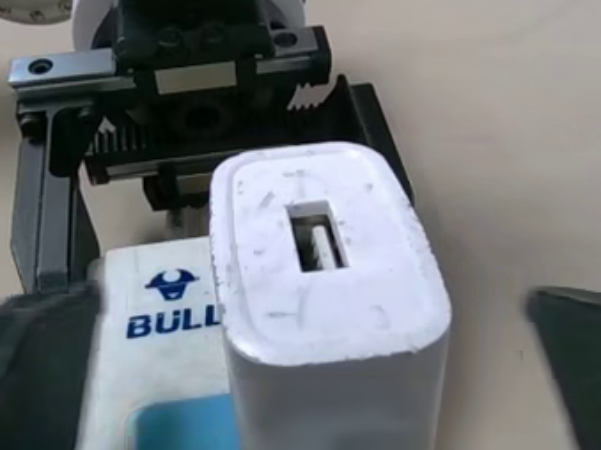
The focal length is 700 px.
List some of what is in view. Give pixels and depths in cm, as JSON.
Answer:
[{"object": "white charger", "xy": [330, 346], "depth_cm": 7.0}]

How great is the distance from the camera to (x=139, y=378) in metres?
0.119

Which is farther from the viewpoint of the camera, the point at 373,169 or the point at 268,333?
the point at 373,169

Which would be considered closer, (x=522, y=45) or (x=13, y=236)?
(x=13, y=236)

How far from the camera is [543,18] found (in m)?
0.322

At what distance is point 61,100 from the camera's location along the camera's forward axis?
158mm

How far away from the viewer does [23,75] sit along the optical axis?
15.4cm

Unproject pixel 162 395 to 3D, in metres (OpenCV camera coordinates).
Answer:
(-0.023, 0.028, 0.116)

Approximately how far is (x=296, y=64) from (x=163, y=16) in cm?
3.2

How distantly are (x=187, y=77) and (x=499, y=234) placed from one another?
101 mm

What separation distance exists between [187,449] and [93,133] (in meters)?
0.085

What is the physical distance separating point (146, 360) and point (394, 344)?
6.4cm

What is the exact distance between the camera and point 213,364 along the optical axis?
4.79 inches

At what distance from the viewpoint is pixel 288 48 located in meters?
0.163

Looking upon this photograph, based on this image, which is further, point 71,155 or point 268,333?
point 71,155

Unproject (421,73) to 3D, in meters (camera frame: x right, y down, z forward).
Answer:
(0.047, -0.060, 0.283)

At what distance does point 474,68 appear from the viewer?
28.6cm

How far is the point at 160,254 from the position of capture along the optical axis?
14.0 centimetres
